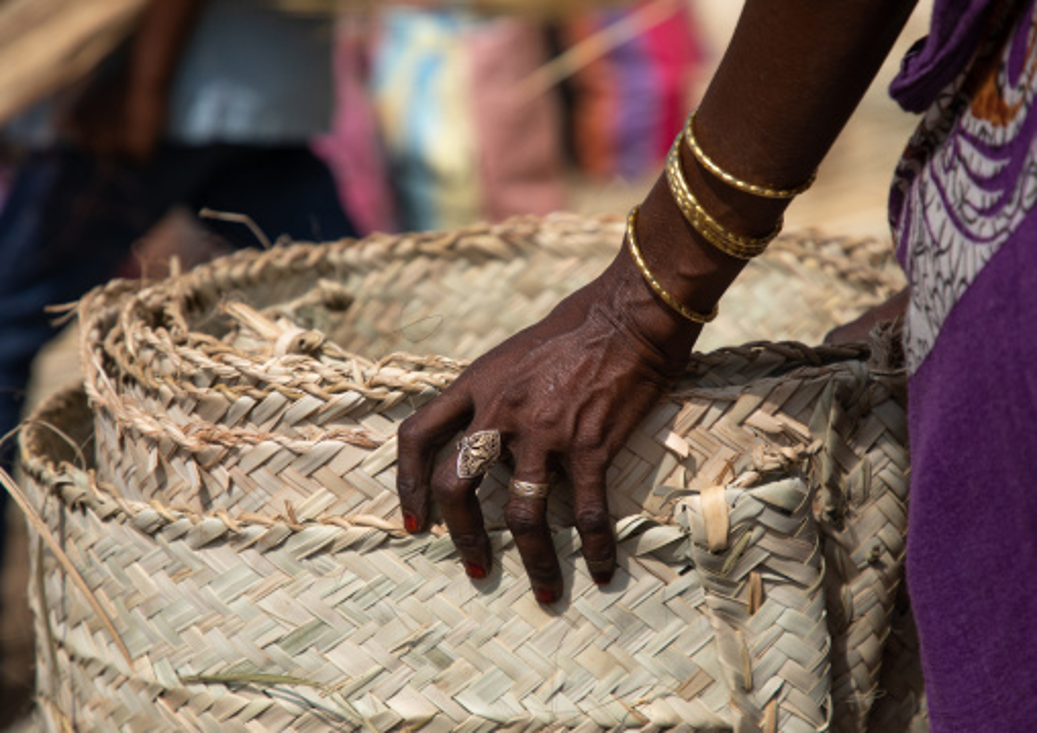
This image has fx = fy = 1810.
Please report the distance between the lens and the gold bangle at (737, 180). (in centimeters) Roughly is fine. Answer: ~82 centimeters.
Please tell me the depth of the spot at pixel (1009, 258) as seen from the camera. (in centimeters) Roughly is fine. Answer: ~73 centimeters.
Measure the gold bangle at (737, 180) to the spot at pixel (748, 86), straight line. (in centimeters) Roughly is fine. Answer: ~4 centimeters.
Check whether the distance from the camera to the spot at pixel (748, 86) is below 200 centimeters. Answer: Yes.
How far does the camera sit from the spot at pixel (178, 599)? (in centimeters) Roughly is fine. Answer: ~91 centimeters.
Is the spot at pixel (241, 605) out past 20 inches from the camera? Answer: Yes.
